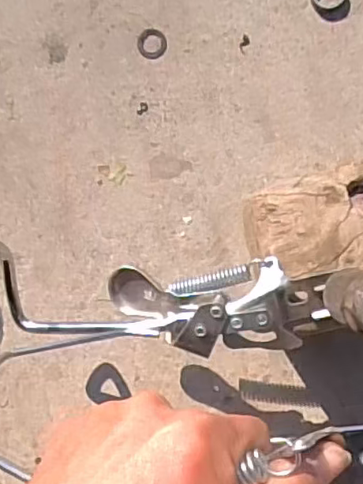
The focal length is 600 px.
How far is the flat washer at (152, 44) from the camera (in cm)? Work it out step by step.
Edge pixels: (152, 28), (152, 60)
Real size: about 2.8 cm
Size in the image = 60 - 28 = 32 px
Depth = focal length * real size / size in the image = 600 * 2.8 / 32 = 52.5 cm
